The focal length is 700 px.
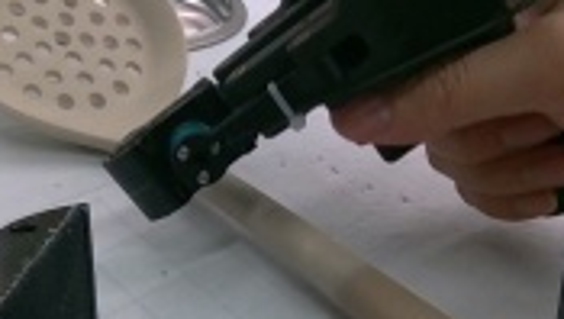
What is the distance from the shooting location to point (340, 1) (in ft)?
0.594

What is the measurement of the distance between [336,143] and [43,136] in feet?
0.397

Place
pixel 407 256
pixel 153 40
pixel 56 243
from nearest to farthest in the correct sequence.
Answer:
pixel 56 243 → pixel 407 256 → pixel 153 40

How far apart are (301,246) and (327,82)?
0.054 meters

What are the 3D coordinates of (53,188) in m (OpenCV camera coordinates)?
(-0.080, 0.010, 0.241)

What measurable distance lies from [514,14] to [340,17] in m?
0.047

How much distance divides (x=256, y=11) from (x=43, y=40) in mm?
176

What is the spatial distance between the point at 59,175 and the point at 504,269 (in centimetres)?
16.1

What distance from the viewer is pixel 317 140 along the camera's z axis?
11.92 inches

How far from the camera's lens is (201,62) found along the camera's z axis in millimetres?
354

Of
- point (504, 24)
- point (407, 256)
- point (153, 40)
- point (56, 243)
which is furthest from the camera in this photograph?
point (153, 40)

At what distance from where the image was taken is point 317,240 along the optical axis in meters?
0.214

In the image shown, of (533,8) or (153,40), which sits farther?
(153,40)

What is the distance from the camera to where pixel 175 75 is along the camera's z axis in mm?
299

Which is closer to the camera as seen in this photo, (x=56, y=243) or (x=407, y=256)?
(x=56, y=243)

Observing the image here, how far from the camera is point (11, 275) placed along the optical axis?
77 mm

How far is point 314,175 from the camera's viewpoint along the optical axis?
278 millimetres

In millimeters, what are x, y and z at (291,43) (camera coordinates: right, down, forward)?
(2, -30, 188)

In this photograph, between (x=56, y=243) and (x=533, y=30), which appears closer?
(x=56, y=243)

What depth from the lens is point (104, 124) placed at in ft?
0.881

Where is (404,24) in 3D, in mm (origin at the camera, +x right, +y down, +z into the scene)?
(31, -34, 182)

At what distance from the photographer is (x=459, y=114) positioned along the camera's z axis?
0.632 feet
